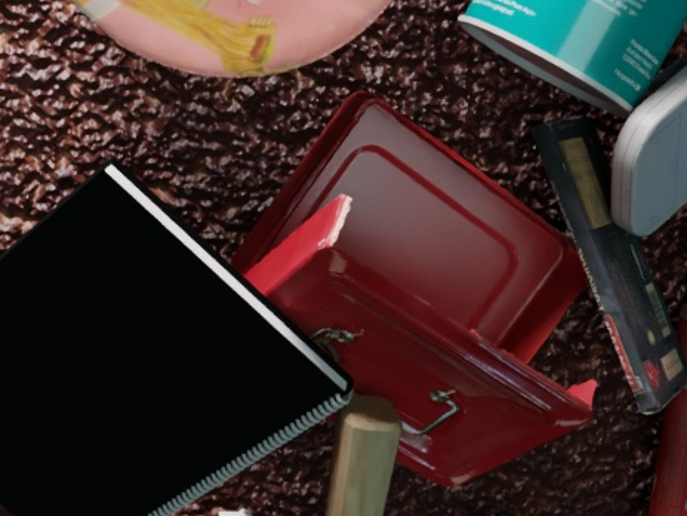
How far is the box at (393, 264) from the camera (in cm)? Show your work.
Edges: (281, 189), (584, 425)
Physical size ≈ 19.3 cm
Size in pixels = sqrt((584 - 281)^2 + (425 - 189)^2) = 384 px
Focal length ≈ 1360 px
Depth = focal length * physical size / size in pixels = 1360 * 19.3 / 384 = 68.4 cm
